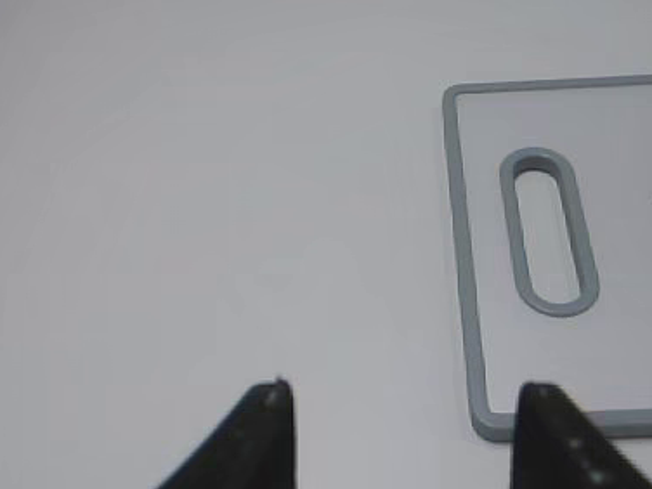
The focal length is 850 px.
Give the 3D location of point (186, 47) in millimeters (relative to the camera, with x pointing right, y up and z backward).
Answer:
(-92, 130, -567)

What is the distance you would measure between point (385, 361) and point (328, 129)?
0.163m

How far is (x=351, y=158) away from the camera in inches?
19.07

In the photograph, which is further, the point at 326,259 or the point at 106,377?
the point at 326,259

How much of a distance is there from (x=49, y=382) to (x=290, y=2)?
0.308 metres

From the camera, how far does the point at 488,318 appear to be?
0.402 meters

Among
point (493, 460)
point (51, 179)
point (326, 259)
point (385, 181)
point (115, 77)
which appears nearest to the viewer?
point (493, 460)

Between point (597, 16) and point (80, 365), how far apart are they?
14.87 inches

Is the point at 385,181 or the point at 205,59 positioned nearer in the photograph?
the point at 385,181

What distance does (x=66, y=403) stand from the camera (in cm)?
40.5

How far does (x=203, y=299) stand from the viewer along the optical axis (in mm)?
434

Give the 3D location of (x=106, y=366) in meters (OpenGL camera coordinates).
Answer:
(-0.103, -0.058, -0.415)

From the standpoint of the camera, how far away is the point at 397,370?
15.53 inches

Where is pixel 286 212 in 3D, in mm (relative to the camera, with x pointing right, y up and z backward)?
(-21, 18, -464)

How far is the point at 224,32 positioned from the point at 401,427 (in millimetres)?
315

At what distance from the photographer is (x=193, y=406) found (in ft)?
1.299

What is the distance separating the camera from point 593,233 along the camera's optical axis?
425 mm

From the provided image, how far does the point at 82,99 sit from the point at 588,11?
0.329 m

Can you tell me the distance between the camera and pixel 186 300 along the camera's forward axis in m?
0.434

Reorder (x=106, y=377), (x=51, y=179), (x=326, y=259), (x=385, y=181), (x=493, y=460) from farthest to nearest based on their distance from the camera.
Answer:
(x=51, y=179) → (x=385, y=181) → (x=326, y=259) → (x=106, y=377) → (x=493, y=460)

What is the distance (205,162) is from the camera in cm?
49.6

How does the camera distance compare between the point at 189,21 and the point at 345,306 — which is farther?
the point at 189,21
